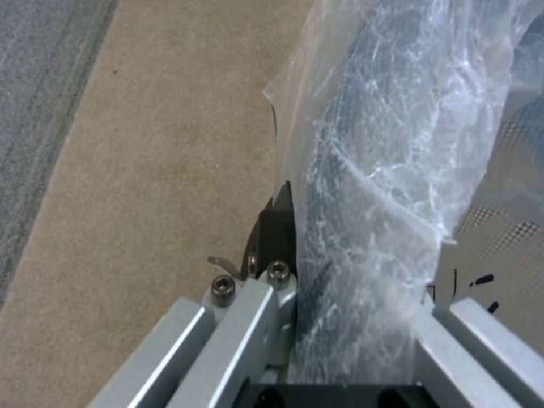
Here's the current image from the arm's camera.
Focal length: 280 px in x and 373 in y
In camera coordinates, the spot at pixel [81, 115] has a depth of 465mm.
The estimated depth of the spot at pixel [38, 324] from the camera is 368mm.
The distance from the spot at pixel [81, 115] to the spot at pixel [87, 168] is 81mm.
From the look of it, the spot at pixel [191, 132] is 475mm from the camera.
